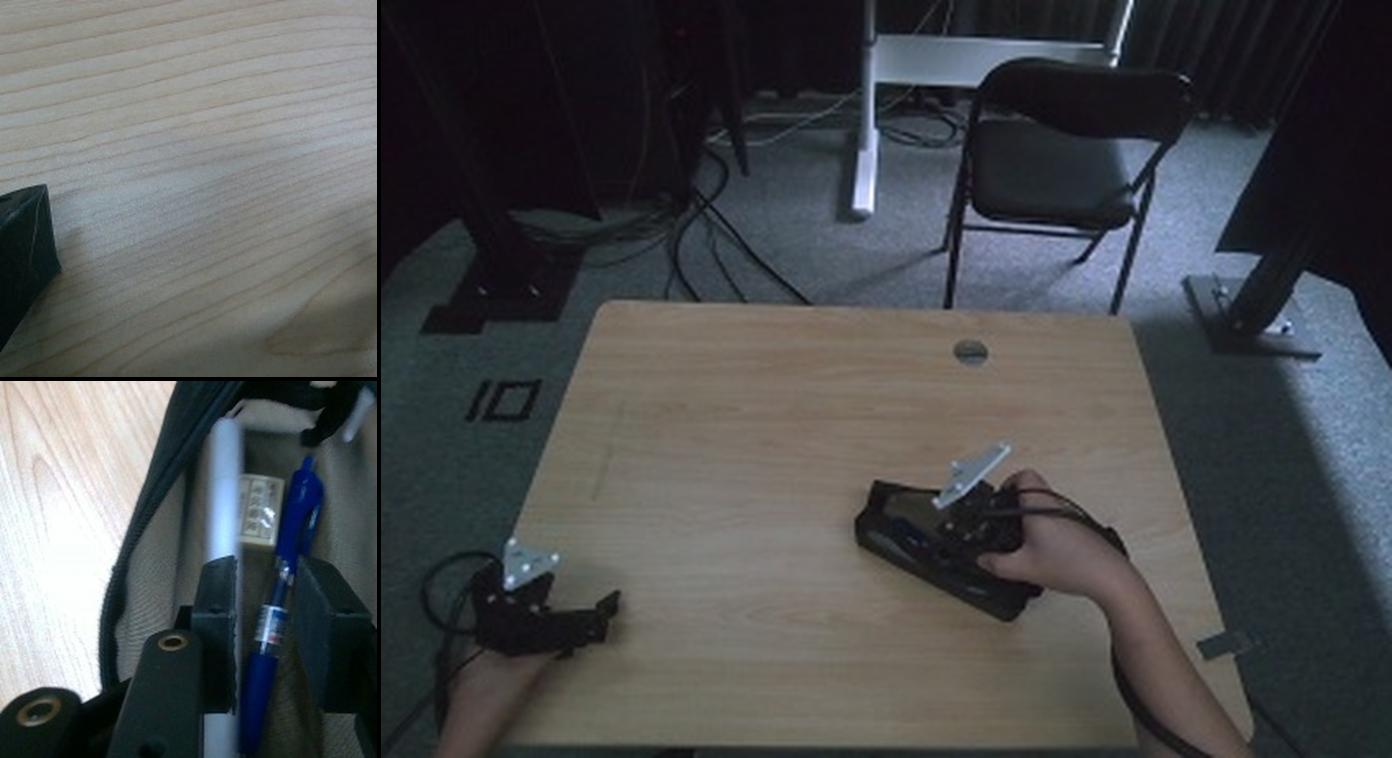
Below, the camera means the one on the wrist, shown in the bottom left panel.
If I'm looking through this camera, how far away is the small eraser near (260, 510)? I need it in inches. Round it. I'd estimate 6 inches.
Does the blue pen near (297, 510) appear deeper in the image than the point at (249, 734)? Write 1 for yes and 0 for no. 1
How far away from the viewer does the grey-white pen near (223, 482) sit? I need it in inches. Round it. Somewhere near 6 inches.
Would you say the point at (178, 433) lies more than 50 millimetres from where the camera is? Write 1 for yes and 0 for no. 1
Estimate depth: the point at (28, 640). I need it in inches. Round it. 7 inches.
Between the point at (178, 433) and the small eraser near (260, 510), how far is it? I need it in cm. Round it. Around 7 centimetres, point to point.
